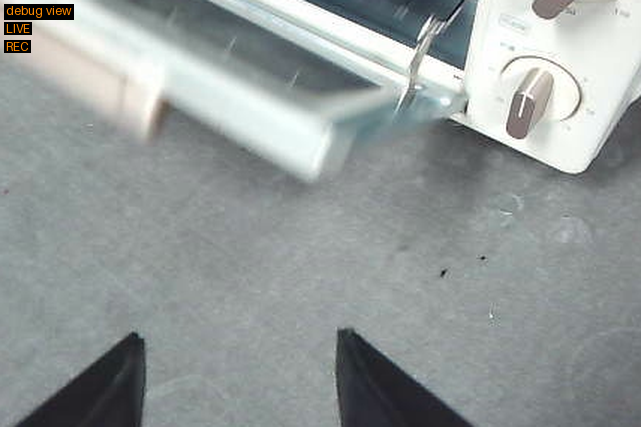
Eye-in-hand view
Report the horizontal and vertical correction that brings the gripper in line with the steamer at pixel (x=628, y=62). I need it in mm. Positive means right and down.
+153, -23
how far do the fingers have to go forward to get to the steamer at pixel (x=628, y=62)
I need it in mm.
163
